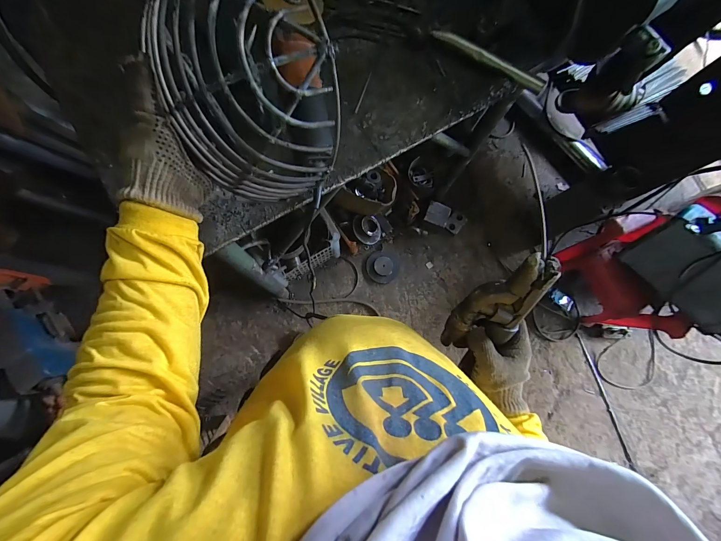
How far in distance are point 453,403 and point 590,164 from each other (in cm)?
151.1

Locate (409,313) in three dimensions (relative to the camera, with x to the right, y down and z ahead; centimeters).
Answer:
(21.5, 19.0, 135.7)

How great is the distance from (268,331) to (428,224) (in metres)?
0.838

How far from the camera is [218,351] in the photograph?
4.141 ft

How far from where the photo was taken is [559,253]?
1380mm

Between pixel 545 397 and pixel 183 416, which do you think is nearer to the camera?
pixel 183 416

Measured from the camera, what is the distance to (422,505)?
0.131m

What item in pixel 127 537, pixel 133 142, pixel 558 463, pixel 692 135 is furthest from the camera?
pixel 692 135

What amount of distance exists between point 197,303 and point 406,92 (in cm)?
47.5

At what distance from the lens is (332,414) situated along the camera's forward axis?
221 mm

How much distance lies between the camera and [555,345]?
1.367 meters

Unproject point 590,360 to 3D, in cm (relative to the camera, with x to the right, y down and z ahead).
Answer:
(101.1, 39.5, 135.6)

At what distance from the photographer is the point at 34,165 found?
1039mm

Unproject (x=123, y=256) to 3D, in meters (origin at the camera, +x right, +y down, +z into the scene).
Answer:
(-0.218, -0.013, 0.284)

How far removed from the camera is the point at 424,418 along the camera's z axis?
0.238 meters

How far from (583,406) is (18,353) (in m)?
2.025

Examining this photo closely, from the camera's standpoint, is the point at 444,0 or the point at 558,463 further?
the point at 444,0

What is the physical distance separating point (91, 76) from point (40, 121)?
61.3 centimetres

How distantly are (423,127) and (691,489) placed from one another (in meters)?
1.854

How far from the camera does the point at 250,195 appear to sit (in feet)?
1.218

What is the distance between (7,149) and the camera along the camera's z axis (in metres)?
0.945

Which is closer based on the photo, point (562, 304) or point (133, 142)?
point (133, 142)

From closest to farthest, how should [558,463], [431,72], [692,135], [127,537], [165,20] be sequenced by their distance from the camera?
[127,537] → [558,463] → [165,20] → [431,72] → [692,135]
